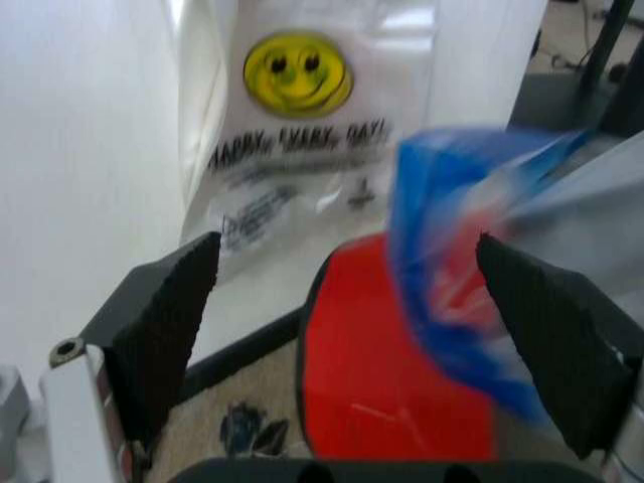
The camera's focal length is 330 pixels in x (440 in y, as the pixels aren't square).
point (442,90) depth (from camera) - 0.526 m
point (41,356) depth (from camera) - 0.366 m
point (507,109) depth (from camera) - 0.656 m
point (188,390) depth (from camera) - 0.513 m
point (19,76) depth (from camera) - 0.256 m
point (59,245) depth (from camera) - 0.326 m
